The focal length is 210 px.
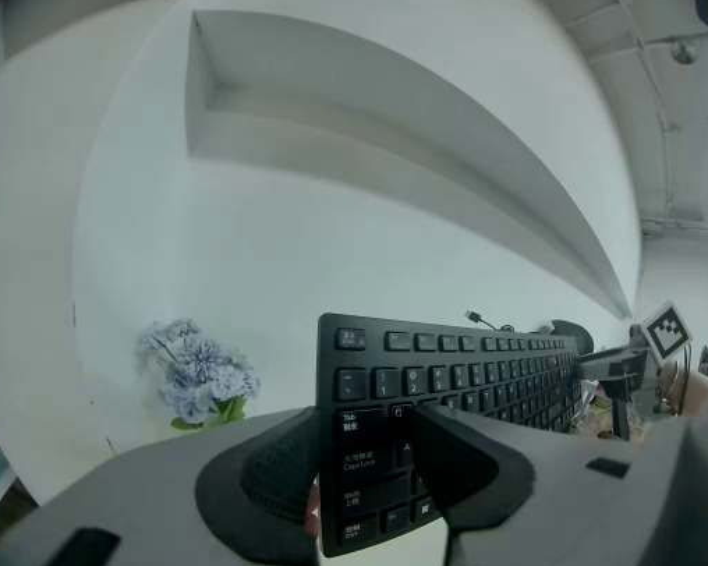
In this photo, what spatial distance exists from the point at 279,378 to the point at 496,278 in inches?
23.88

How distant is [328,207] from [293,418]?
346 mm

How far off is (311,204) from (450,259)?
32.8cm

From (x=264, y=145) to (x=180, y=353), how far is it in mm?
337

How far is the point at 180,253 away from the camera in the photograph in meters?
0.291

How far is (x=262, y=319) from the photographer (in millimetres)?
346

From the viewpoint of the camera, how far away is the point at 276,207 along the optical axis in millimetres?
336

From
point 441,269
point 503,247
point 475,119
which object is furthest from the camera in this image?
point 503,247

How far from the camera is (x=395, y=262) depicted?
41.6 centimetres

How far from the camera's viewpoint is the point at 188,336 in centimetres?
21.9

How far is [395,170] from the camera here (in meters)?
0.395

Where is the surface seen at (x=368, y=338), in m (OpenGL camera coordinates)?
(0.007, -0.027, -0.101)

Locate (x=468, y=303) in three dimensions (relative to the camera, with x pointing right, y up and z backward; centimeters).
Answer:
(29.8, -4.9, -49.8)

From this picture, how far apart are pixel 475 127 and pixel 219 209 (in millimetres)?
469

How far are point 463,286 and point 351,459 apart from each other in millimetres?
496

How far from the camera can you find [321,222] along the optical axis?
1.190ft

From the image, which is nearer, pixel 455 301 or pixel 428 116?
pixel 428 116

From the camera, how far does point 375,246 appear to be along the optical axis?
0.399 meters

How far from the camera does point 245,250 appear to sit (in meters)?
0.327

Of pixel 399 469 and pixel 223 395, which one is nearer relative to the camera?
pixel 399 469

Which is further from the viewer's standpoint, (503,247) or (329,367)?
(503,247)

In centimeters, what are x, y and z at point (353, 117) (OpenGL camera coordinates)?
(-0.5, 31.9, -35.4)

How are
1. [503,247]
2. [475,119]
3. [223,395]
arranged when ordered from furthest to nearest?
1. [503,247]
2. [475,119]
3. [223,395]
